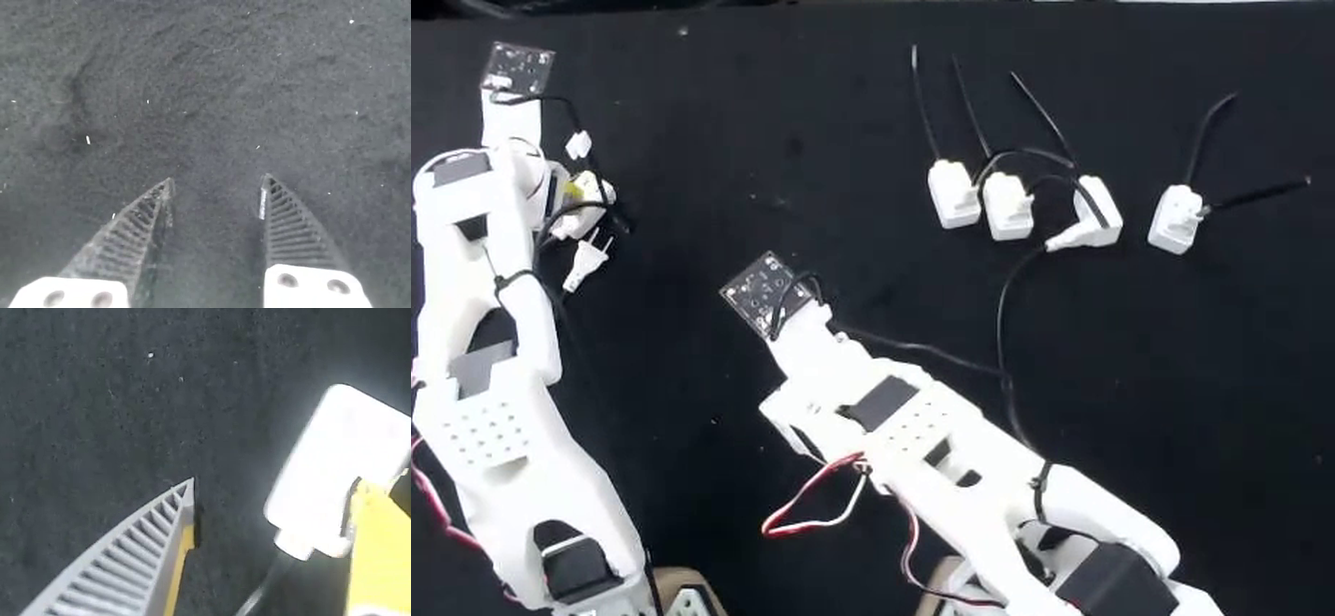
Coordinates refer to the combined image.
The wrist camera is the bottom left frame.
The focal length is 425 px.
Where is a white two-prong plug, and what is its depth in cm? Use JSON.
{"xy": [342, 460], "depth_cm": 11.5}
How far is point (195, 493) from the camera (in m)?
0.142
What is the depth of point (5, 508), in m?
0.157
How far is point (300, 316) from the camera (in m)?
0.136
